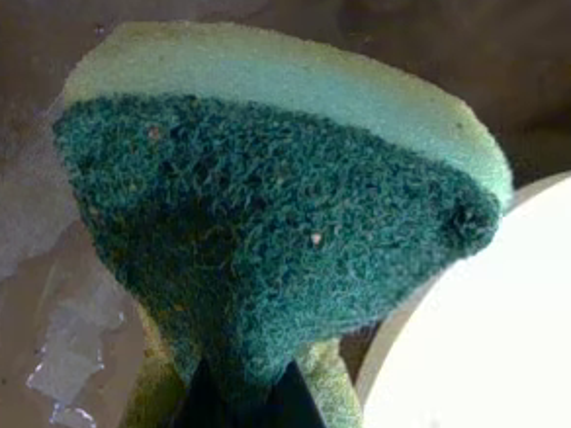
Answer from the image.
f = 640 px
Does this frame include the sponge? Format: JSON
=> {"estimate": true}
